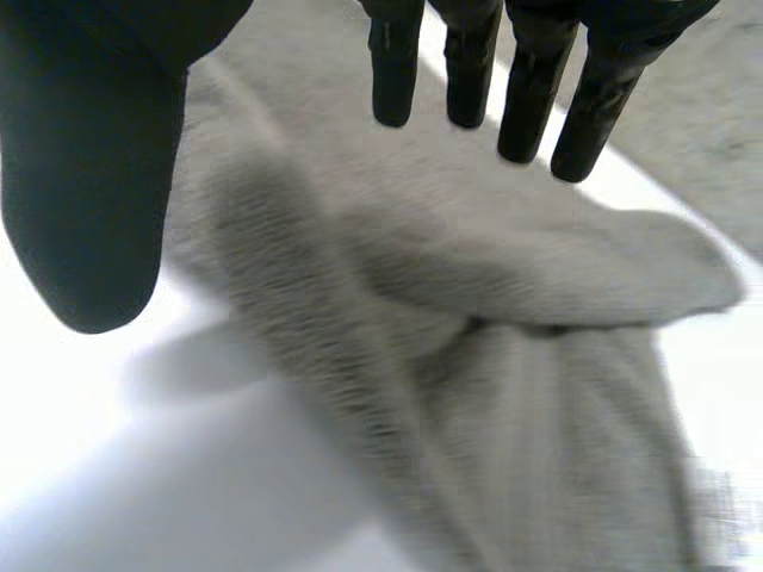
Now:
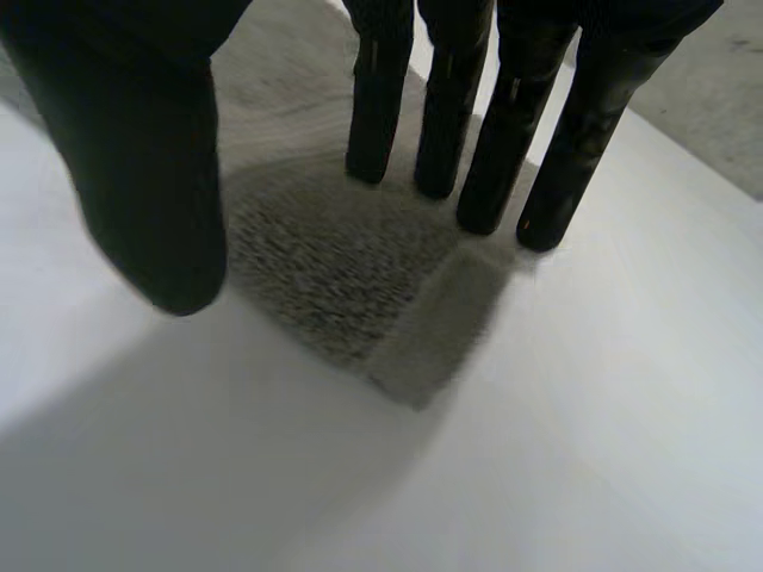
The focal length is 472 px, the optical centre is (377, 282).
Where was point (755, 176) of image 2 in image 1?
out of view
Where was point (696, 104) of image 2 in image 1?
out of view
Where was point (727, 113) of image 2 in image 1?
out of view
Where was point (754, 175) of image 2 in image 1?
out of view
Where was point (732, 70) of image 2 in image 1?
out of view
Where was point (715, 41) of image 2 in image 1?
out of view
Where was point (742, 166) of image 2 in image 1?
out of view
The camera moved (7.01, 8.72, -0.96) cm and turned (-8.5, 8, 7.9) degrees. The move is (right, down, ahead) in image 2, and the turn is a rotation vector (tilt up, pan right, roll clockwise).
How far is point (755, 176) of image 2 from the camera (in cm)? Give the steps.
In image 1: out of view, so can't triangulate
Depth ≈ 53.3 cm
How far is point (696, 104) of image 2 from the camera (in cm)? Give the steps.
In image 1: out of view, so can't triangulate
Depth ≈ 53.0 cm
